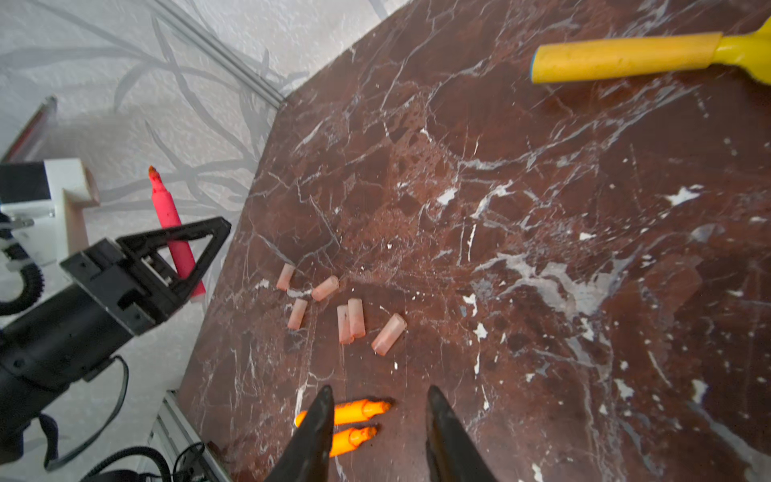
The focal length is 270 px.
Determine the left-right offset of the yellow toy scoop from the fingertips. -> Just about 170 mm to the right.
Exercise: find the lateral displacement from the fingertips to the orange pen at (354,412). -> Roughly 17 mm to the left for the orange pen at (354,412).
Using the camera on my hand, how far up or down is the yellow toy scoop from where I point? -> 111 mm up relative to the gripper axis.
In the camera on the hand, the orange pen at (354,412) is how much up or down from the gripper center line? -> Should be 150 mm down.
